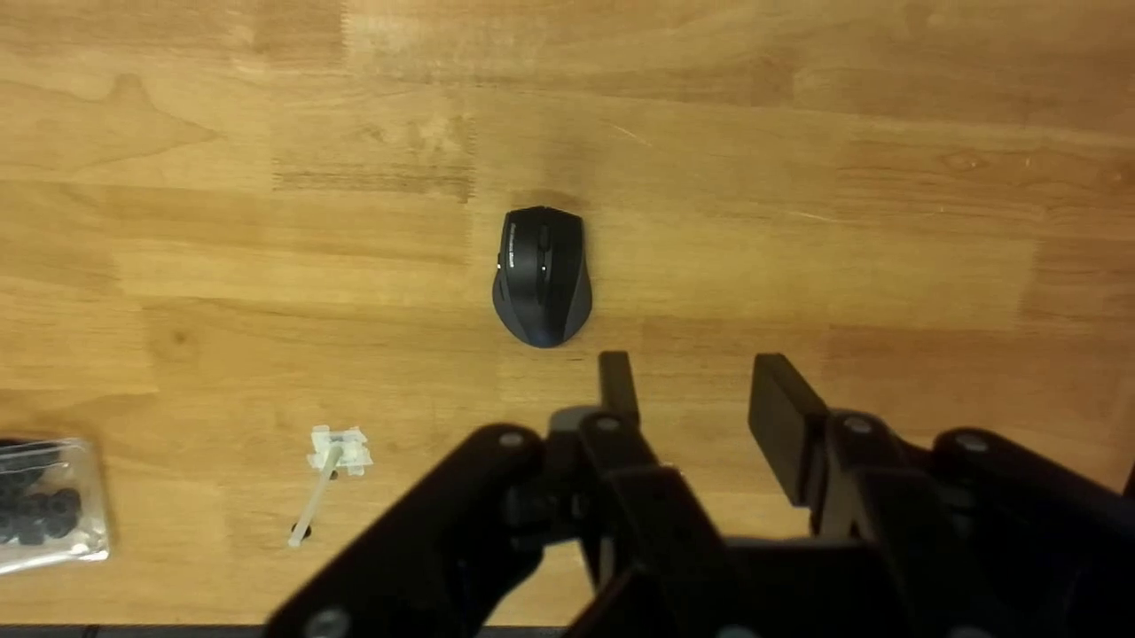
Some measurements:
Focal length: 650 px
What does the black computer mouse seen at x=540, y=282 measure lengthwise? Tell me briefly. Estimated 0.103 m.
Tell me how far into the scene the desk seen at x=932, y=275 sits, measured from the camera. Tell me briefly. Looks like 0.491 m.
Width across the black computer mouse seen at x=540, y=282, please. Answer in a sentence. My estimate is 0.065 m.
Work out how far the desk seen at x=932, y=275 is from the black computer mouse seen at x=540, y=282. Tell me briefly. Approximately 0.297 m.
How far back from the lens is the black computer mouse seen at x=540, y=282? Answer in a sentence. That's 0.450 m.
